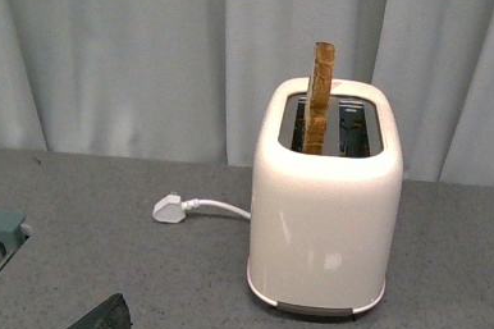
Question: Along the gripper's pointing direction, would the white toaster at (323, 209) lie beyond a 520 mm advance? (yes/no)
Answer: no

